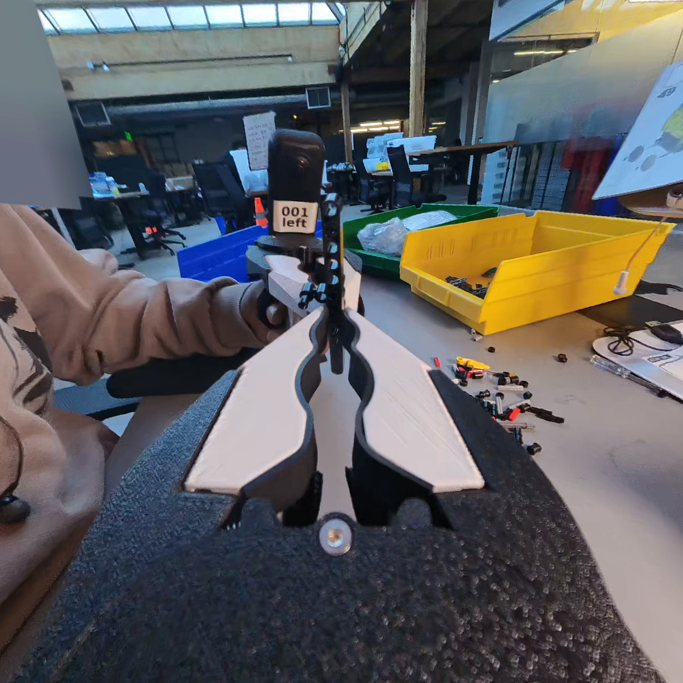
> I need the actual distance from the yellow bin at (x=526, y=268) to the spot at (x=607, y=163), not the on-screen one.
511.1 centimeters
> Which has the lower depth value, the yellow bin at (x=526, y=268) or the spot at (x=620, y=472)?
the spot at (x=620, y=472)
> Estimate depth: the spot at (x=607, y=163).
380.5 centimeters
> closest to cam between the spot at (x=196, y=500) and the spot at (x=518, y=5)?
the spot at (x=196, y=500)
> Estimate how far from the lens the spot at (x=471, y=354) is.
36.5 centimeters
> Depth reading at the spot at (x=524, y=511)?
6.0 centimeters
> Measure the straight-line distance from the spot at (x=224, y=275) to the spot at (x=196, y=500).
64.8 centimeters
